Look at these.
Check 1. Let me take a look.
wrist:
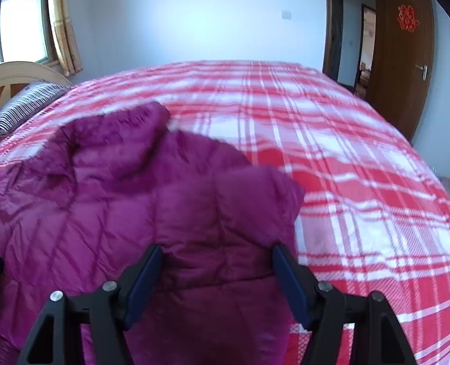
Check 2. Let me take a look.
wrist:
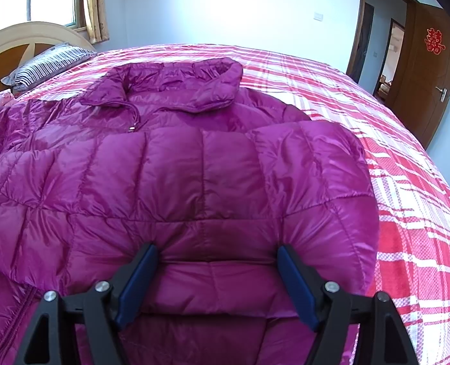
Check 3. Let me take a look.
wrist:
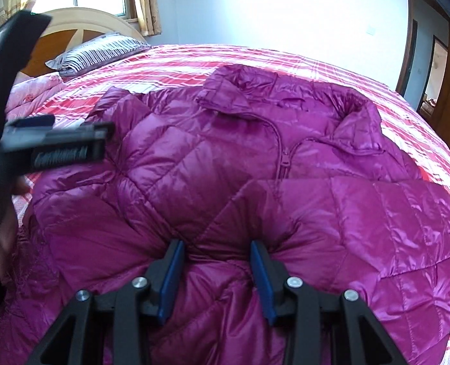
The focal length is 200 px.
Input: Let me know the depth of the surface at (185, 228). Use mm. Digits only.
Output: 110
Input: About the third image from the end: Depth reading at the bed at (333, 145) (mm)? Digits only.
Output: 253
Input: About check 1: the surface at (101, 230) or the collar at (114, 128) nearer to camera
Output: surface at (101, 230)
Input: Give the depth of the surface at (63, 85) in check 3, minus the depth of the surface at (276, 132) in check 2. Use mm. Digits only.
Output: 339
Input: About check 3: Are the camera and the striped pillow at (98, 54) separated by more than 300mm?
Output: yep
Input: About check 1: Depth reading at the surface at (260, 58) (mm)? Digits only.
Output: 1636
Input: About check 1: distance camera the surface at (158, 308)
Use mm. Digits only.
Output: 83
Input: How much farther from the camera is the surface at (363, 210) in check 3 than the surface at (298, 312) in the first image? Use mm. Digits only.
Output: 50
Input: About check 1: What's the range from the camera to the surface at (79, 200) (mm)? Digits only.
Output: 167
